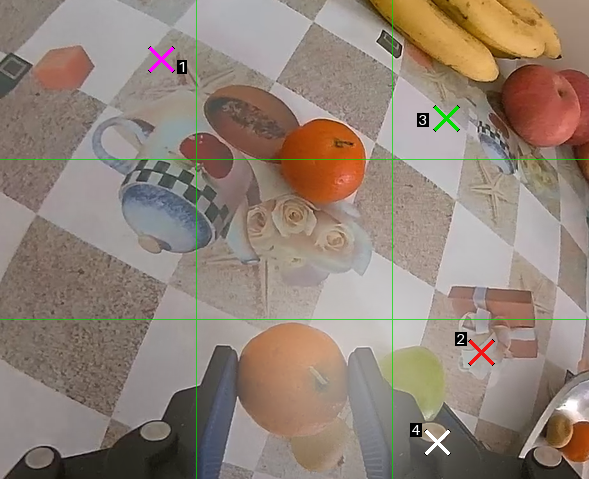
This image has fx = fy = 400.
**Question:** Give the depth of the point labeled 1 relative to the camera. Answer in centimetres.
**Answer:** 18.2 cm

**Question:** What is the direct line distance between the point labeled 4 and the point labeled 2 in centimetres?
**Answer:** 18.0 cm

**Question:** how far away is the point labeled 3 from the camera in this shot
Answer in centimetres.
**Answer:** 25.6 cm

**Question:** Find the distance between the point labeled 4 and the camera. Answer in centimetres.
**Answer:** 7.0 cm

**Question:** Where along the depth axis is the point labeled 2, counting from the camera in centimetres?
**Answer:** 22.4 cm

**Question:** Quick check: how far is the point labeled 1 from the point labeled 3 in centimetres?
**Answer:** 19.1 cm

